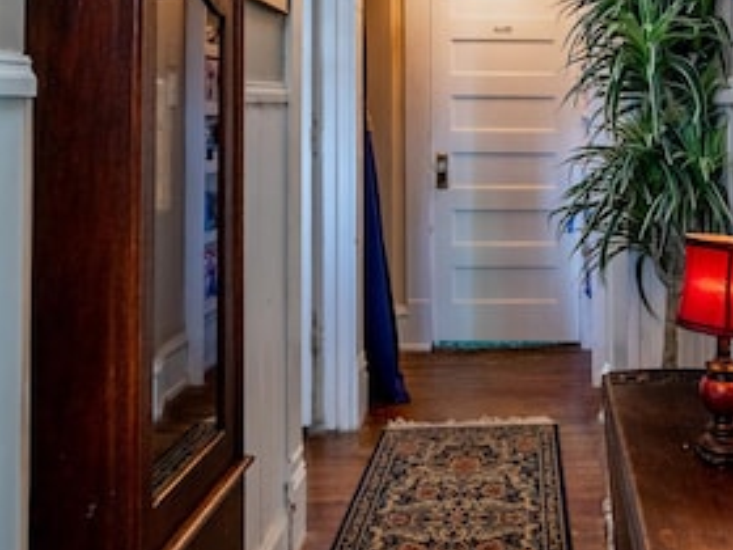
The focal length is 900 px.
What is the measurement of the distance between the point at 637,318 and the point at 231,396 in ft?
4.75

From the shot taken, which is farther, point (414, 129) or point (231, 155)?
point (414, 129)

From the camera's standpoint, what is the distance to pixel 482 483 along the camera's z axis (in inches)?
130

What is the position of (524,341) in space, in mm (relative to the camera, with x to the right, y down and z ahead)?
(998, 416, 5674)

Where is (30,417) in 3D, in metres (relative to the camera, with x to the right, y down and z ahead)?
(-0.48, 0.20, 1.31)

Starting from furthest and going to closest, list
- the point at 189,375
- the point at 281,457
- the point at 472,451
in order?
the point at 472,451, the point at 281,457, the point at 189,375

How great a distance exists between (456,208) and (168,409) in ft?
14.0

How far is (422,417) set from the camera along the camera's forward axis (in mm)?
4197

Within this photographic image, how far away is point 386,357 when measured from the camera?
14.7 feet

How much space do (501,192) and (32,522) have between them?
459 centimetres

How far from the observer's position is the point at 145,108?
1331mm

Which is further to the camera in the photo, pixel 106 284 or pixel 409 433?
pixel 409 433

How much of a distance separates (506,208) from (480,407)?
170cm

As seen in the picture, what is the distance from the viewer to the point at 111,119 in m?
1.28

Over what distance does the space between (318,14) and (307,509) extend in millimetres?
2035

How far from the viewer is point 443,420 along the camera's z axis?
414 centimetres

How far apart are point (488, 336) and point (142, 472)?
4.49 m

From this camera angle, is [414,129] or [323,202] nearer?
[323,202]

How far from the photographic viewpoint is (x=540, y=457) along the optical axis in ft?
11.7

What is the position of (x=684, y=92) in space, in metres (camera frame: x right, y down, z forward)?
(0.78, -0.45, 2.18)

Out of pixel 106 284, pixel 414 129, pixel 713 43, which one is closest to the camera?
pixel 106 284

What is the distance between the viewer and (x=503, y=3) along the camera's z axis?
18.1 feet

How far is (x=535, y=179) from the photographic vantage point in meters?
5.65
